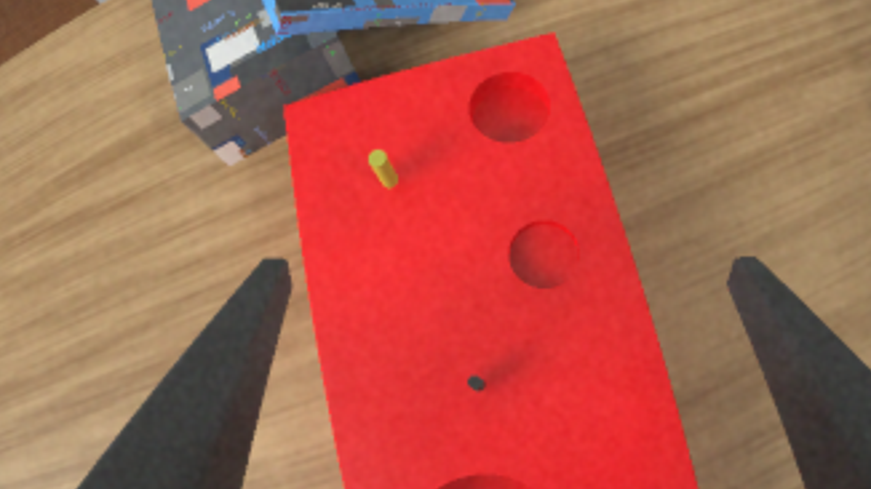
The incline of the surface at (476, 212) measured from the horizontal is 0°.
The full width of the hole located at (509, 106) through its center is 1 inch.
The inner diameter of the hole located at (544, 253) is 1 inch.
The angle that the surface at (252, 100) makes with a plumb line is 1°.
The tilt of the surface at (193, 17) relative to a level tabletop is 0°.
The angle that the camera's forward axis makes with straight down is 19°.
